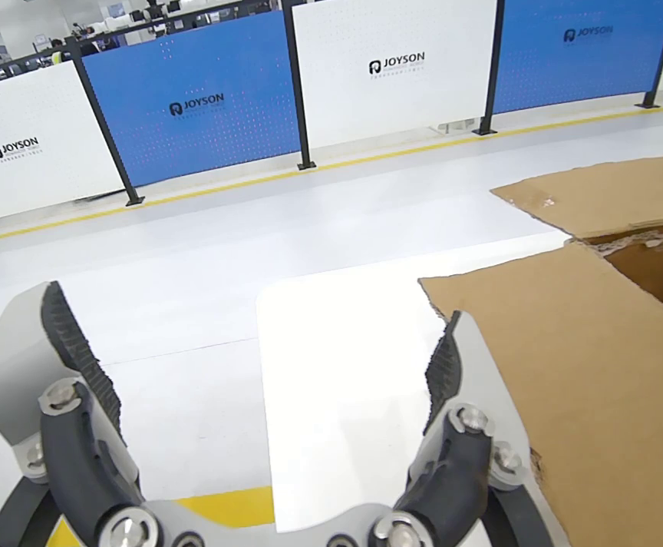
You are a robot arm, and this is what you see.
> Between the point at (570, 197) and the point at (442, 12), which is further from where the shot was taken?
The point at (442, 12) sits farther back.
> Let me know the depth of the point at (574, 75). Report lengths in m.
About 3.07 meters.
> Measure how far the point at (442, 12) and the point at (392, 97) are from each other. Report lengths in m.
They're about 0.58 meters apart.
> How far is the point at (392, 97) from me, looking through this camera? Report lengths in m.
Roughly 2.85 meters from the viewpoint.
